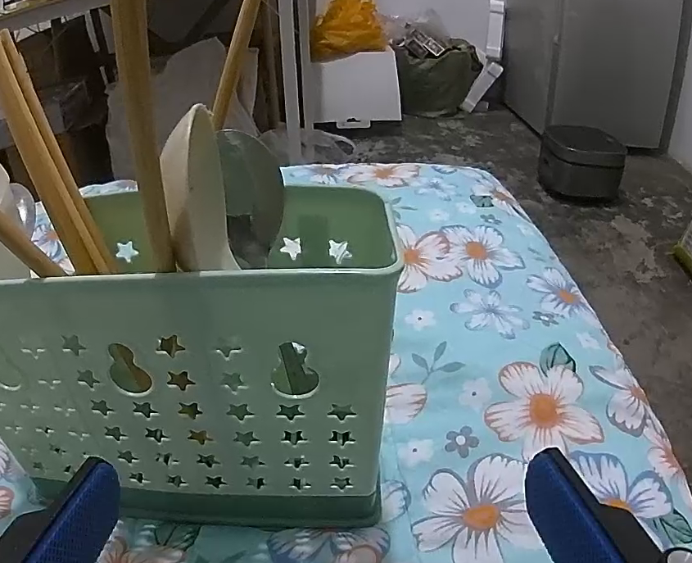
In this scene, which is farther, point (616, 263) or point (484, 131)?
point (484, 131)

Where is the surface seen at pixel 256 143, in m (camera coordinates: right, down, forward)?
(-0.031, -0.049, 0.173)

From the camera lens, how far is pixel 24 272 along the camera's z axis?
6.72 inches

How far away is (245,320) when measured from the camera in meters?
0.148

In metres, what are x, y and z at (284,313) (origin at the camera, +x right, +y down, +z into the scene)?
(-0.018, 0.009, 0.147)

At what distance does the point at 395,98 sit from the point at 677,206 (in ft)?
3.739

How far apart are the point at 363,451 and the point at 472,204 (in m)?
0.298

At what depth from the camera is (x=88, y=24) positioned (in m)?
1.887

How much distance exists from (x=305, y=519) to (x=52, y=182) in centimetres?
18.3

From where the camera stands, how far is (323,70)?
178.5 centimetres

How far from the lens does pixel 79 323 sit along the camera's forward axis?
148 mm

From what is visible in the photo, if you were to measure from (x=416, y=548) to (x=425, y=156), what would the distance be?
166.0cm

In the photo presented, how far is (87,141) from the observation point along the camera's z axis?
4.634 ft

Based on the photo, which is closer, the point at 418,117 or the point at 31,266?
the point at 31,266

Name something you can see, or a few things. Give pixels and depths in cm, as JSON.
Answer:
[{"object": "utensil caddy", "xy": [169, 370], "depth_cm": 16.1}]

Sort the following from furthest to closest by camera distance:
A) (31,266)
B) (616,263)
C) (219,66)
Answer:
(219,66)
(616,263)
(31,266)

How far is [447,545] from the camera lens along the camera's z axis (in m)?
0.204

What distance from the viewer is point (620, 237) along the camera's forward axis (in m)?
1.339
